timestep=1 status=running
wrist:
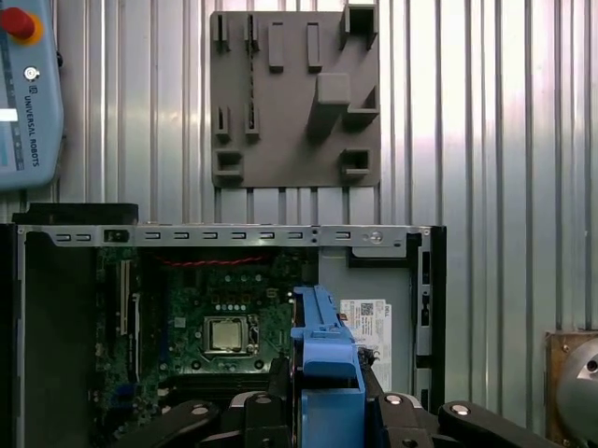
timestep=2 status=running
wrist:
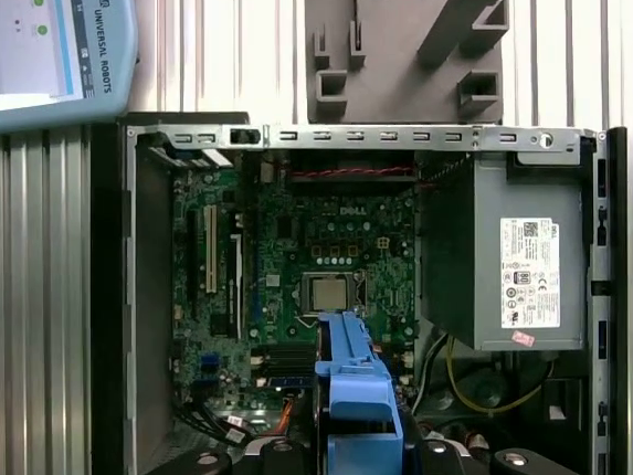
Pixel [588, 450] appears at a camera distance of 0.297 m.
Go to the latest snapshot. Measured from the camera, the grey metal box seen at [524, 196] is 0.305 m away.
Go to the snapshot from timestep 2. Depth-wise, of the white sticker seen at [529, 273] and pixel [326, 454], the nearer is pixel [326, 454].
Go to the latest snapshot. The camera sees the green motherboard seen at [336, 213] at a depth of 0.443 m.
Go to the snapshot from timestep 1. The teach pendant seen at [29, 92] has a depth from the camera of 0.409 m.
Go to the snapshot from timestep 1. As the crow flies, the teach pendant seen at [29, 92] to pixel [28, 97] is 0.005 m.
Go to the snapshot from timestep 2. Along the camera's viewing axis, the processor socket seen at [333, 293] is 0.437 m out.
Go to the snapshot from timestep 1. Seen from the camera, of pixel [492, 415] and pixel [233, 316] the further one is pixel [233, 316].
